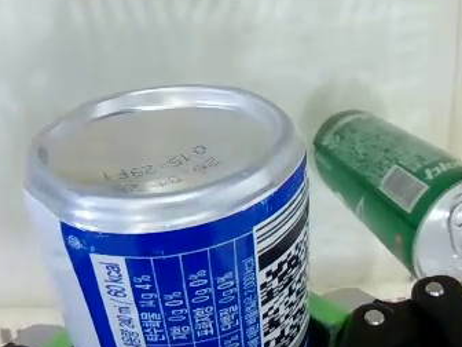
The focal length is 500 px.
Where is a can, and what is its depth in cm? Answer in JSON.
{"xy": [169, 192], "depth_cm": 8.3}
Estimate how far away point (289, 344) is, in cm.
10.1
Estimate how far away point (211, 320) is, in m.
0.089
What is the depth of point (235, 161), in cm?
9.0
